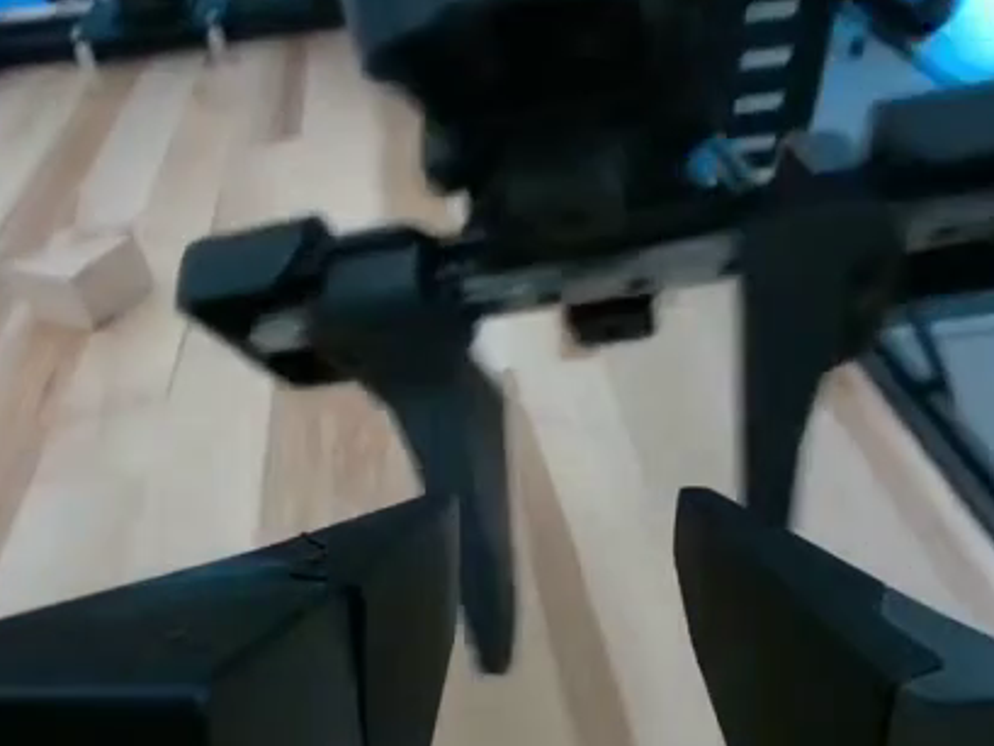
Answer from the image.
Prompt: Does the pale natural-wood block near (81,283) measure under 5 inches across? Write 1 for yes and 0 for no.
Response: 1

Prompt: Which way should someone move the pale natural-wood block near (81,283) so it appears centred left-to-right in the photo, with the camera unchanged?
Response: Right

